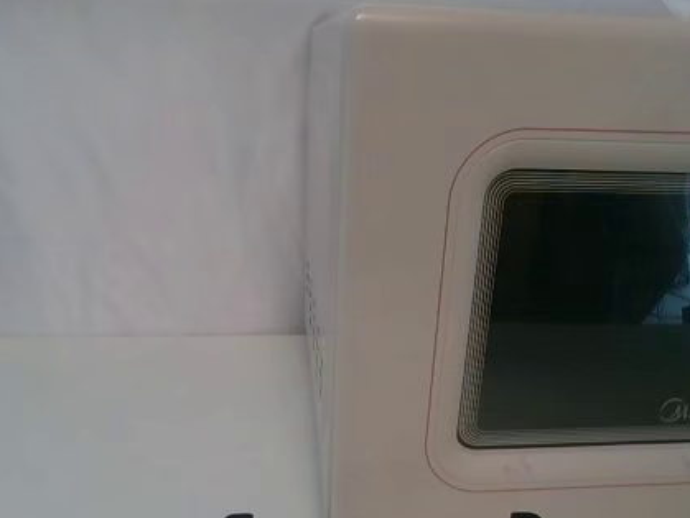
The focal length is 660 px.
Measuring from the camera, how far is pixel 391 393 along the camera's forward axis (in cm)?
26.7

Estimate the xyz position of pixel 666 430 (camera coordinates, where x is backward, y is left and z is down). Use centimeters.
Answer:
(-29.8, -15.0, 8.0)

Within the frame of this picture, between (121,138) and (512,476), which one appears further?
(121,138)

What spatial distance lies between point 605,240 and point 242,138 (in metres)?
0.339

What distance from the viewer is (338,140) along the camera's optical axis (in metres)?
0.244

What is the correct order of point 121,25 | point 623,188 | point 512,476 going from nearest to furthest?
point 623,188 → point 512,476 → point 121,25

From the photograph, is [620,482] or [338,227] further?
[620,482]

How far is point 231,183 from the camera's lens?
21.38 inches

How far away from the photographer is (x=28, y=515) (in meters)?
0.343

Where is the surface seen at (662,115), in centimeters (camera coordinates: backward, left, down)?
(-24.1, -11.5, -5.2)

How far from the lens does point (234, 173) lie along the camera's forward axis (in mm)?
541

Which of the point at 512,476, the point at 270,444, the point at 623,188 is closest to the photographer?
the point at 623,188

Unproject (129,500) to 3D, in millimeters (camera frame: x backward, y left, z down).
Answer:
(-358, 122, 137)

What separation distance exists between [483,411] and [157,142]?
35.8 cm

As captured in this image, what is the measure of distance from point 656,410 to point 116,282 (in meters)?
0.433

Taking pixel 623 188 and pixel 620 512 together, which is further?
pixel 620 512

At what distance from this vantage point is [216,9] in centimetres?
49.7

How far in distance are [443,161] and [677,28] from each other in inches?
3.66

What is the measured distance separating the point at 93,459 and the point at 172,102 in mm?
274

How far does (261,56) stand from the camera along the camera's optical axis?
0.512 metres

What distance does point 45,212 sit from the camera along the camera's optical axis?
1.749 feet

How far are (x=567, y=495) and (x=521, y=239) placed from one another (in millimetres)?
130

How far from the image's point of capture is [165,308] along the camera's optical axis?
0.572m
